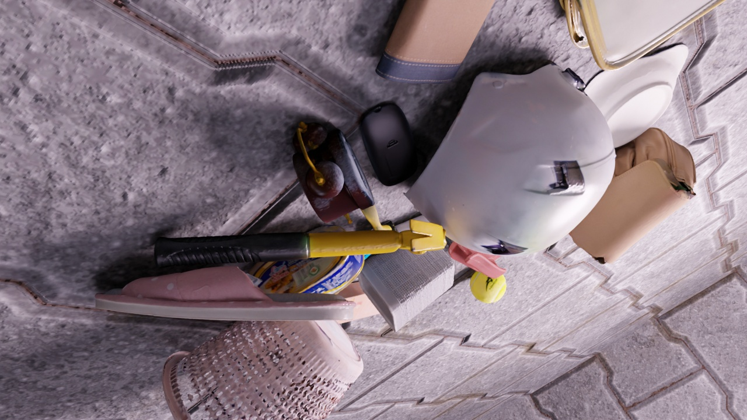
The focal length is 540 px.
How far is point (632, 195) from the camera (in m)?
0.75
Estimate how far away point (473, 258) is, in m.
0.80
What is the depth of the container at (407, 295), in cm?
76.0
